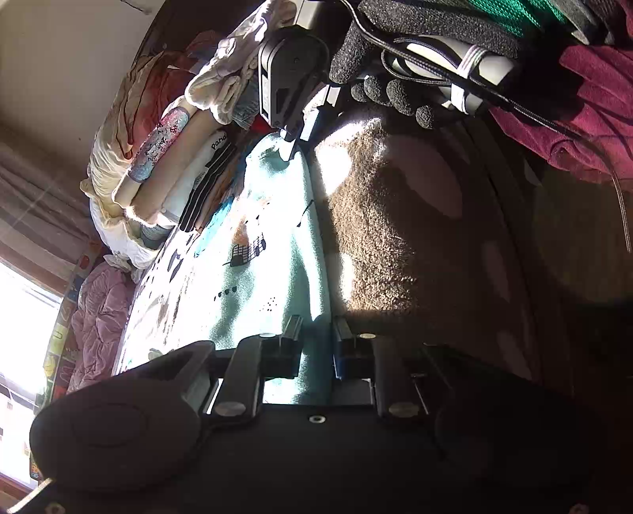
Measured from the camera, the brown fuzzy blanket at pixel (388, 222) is 16.6 centimetres away.
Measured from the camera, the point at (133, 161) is 39.4 centimetres away.
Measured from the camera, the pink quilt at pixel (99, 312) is 119.0 centimetres away.
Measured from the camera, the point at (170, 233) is 82.5 centimetres away.
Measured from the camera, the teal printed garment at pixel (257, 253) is 23.9 centimetres away.
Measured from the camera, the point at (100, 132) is 65.0 centimetres away.
